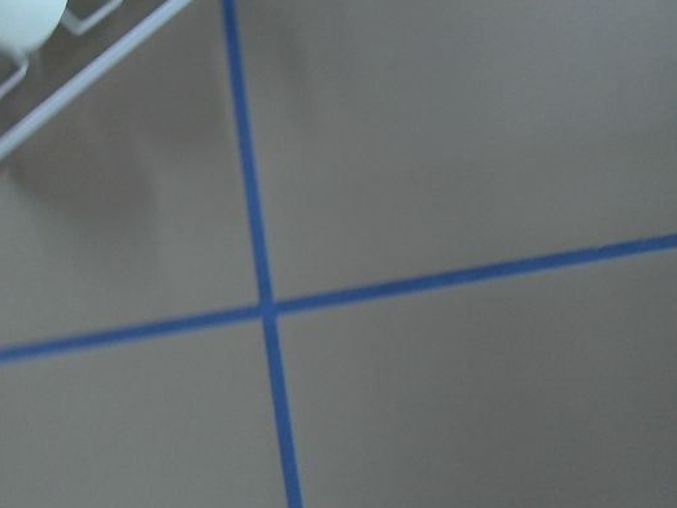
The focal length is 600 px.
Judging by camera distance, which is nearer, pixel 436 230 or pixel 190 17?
pixel 436 230

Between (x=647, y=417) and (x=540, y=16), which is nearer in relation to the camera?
(x=647, y=417)

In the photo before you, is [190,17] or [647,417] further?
[190,17]

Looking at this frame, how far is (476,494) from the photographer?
0.400 metres

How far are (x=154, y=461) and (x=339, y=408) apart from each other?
0.129 m

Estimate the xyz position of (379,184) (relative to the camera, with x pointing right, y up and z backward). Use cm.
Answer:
(2.9, 4.8, -42.1)

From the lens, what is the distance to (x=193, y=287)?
1.376 ft

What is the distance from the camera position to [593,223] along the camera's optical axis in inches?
16.35

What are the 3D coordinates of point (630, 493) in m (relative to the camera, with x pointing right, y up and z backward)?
(0.193, -0.158, -0.398)

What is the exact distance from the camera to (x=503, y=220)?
41.6cm

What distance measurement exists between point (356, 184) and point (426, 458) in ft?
0.627

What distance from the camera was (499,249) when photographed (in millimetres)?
415

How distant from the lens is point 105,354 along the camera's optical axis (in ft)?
1.369

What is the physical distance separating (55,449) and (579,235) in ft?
1.269

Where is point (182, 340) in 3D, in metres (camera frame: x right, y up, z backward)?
(-0.108, -0.059, -0.417)

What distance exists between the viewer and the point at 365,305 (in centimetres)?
41.5

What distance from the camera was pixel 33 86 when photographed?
17.19 inches

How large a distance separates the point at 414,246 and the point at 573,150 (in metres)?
0.131

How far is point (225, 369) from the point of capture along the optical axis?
41.4cm

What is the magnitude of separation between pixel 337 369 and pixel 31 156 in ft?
0.878

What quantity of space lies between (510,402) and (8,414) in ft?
1.128
